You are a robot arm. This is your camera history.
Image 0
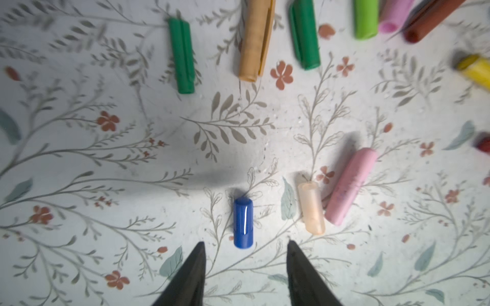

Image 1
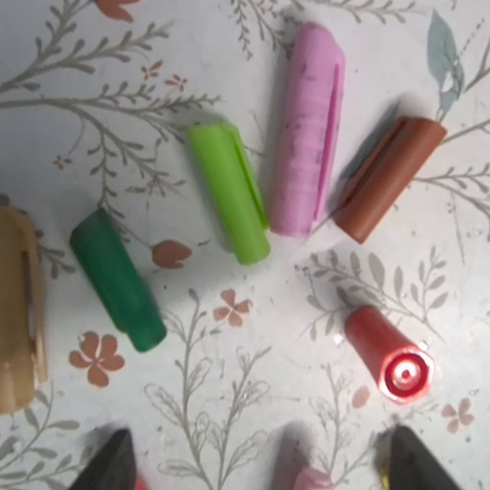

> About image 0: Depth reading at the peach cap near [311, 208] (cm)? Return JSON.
{"answer_cm": 13}
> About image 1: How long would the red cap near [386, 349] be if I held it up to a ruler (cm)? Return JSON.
{"answer_cm": 3}
